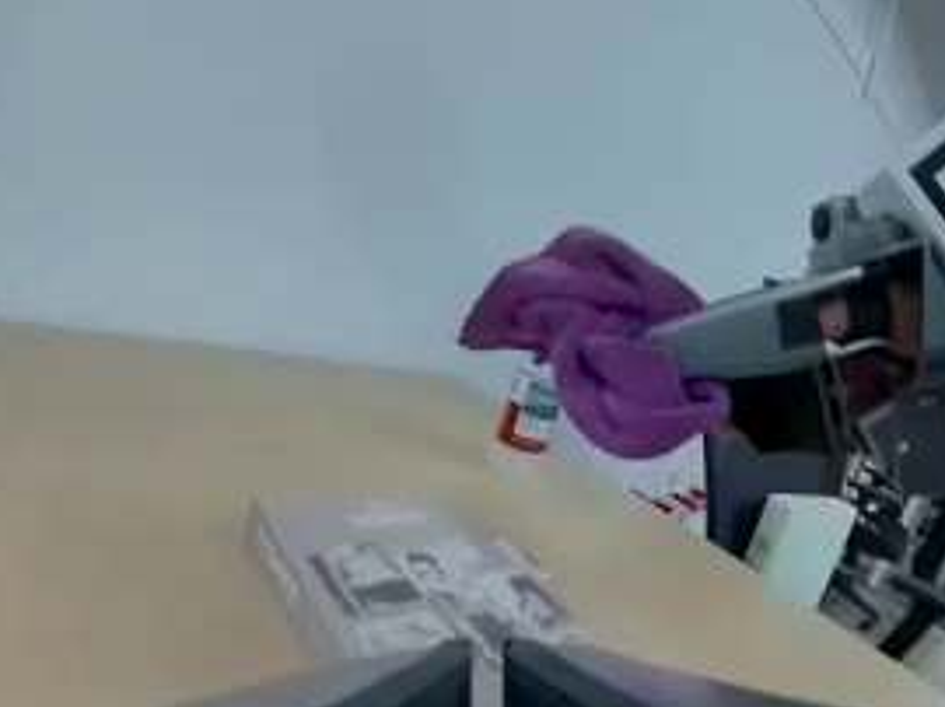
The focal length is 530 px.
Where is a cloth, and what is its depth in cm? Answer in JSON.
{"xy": [572, 306], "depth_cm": 21.2}
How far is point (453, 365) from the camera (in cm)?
107.0
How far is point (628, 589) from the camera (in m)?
0.44
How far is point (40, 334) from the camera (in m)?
0.62
